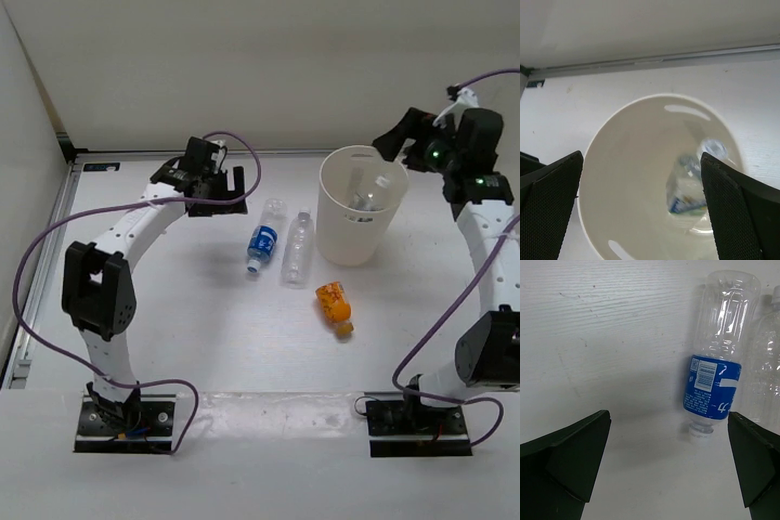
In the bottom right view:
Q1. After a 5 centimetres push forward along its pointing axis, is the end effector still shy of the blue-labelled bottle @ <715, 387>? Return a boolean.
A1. True

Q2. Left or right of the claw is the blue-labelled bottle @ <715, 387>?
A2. right

